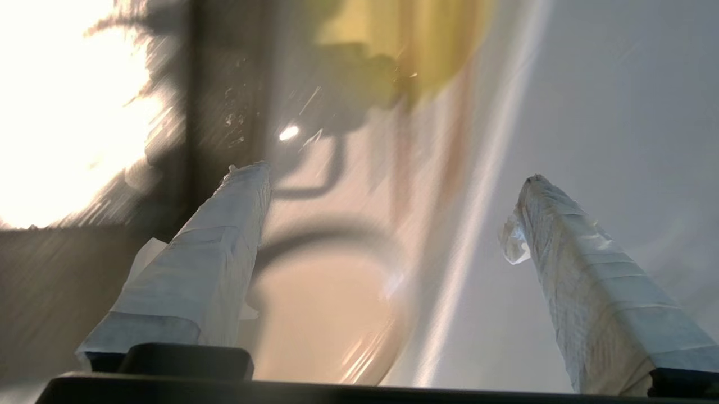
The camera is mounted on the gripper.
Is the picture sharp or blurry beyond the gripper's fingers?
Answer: It is blurry there, with streaks that look like motion blur.
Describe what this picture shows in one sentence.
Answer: Two gripper fingers wrapped in whitish tape reach over a blurred, shiny scene with a yellow shape at the top, a rounded pale form below and a bright glare at the upper left.
From the camera, how far is the point at 320,313 in centimetres?
Answer: 31.6 cm, roughly.
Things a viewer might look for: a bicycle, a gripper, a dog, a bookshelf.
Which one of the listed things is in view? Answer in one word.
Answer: Gripper
In this picture, how far from the camera is the point at 305,369 in centimetres?
Answer: It's 32.8 cm away.
